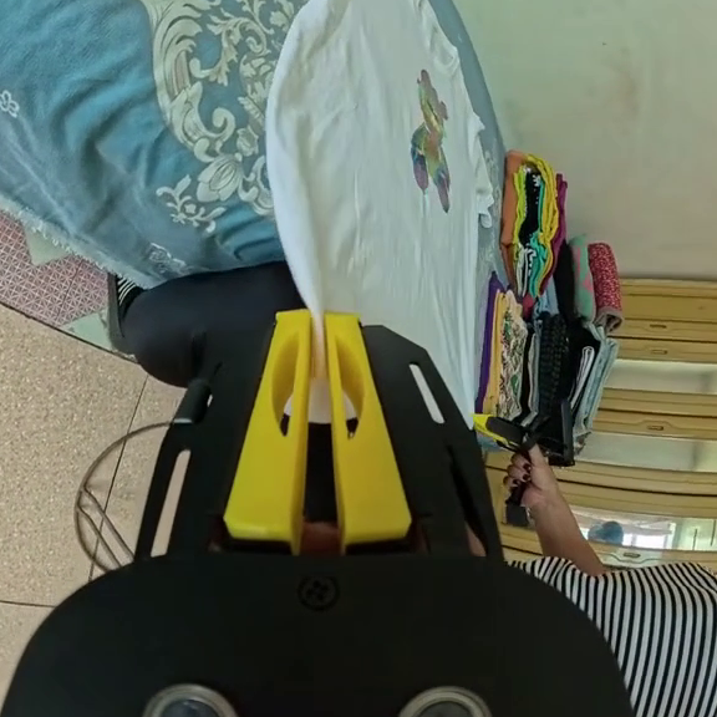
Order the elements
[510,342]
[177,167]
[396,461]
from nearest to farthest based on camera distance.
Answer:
1. [396,461]
2. [177,167]
3. [510,342]

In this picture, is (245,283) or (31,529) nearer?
(245,283)

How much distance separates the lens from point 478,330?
94.4 centimetres

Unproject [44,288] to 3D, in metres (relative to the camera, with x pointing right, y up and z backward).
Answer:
(-0.674, 0.139, -0.548)

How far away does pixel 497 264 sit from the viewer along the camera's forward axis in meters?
1.128

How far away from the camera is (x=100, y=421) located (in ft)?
2.301

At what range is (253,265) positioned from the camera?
14.75 inches

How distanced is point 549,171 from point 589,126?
337 mm

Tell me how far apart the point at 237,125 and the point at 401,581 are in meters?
0.306

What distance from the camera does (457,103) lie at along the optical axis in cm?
71.1

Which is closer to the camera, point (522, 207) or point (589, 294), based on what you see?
point (522, 207)

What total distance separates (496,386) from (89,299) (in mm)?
1103

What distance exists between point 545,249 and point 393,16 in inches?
36.64

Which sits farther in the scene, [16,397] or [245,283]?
[16,397]

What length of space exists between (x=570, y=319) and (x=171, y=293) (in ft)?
5.586

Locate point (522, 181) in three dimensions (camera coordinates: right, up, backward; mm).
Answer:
(666, 680, -1200)

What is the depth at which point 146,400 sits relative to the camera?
80.4 centimetres

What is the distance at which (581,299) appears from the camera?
5.019 ft

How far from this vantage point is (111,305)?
669mm

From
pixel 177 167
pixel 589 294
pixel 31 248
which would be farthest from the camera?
pixel 589 294

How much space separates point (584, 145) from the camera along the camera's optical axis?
3.944 feet

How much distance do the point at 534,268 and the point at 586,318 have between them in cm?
55.4

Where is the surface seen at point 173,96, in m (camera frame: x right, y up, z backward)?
(-0.129, 0.187, -0.182)
